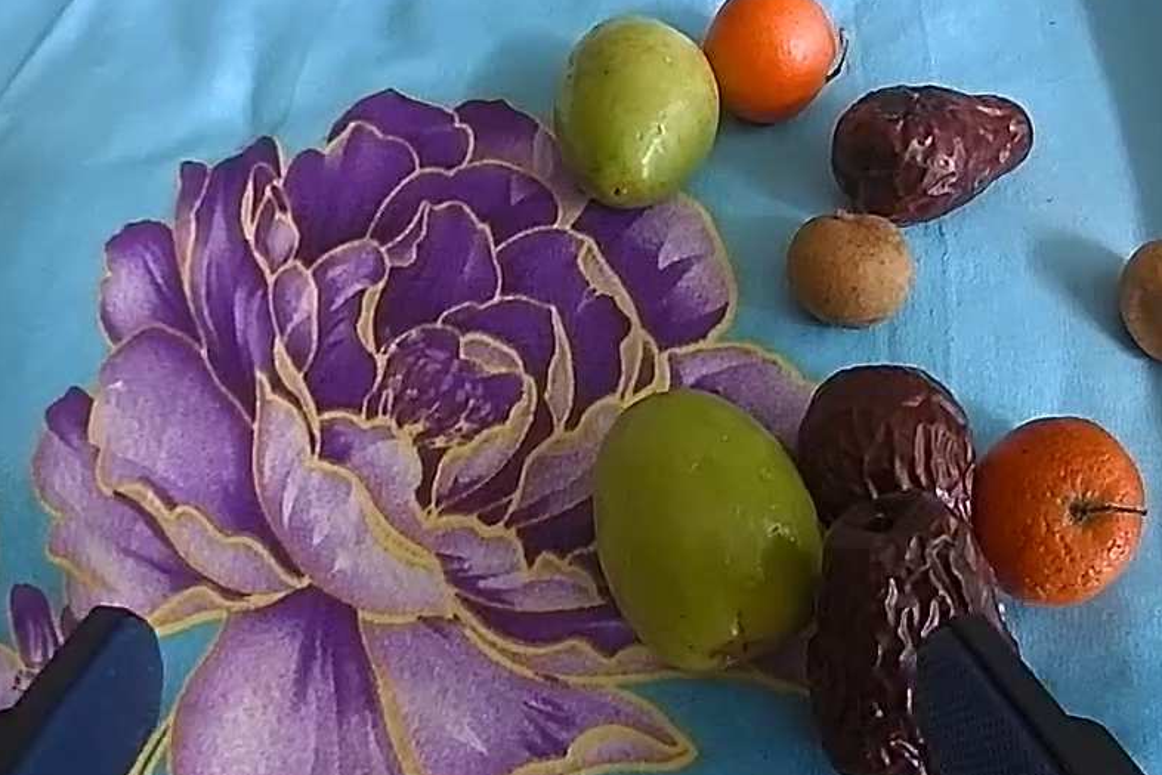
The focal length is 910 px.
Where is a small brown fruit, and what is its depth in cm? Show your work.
Position in the image: (847, 264)
Endpoints: (850, 213), (850, 326)
Span in the image = 326 - 213 = 113 px
Real span ≈ 2.3 cm
Depth = focal length · real span / span in the image = 910 · 2.3 / 113 = 18.5 cm
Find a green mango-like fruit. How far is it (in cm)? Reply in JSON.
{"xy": [707, 524], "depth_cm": 14.7}
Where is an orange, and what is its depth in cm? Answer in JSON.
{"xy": [1060, 497], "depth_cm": 14.3}
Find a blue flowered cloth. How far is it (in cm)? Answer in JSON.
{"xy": [182, 271], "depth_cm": 21.6}
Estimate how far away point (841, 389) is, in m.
0.16
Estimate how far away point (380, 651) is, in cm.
16.8
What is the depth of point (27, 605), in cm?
18.1
